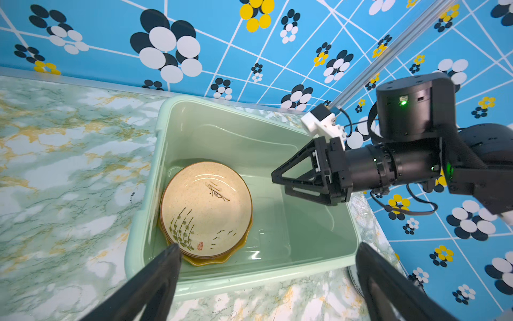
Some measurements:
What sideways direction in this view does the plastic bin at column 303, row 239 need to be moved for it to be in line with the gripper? Left
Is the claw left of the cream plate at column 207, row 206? No
